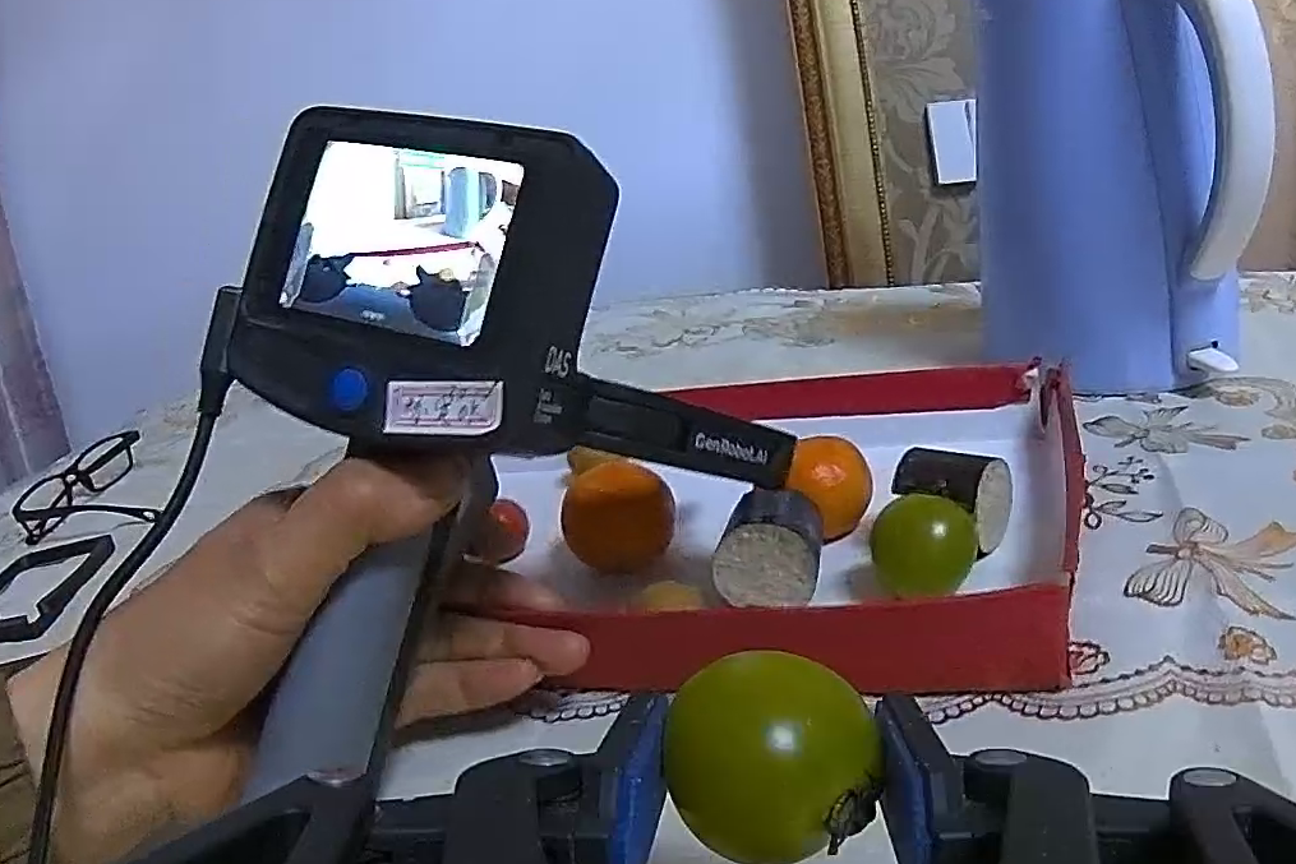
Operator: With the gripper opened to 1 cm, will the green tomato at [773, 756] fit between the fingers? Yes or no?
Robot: No
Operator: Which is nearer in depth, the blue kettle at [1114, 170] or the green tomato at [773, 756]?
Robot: The nearer one is the green tomato.
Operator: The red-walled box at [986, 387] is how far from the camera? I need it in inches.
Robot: Its depth is about 16.3 in.
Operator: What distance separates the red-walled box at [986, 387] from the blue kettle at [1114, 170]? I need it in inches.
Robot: Looks like 5.2 in.
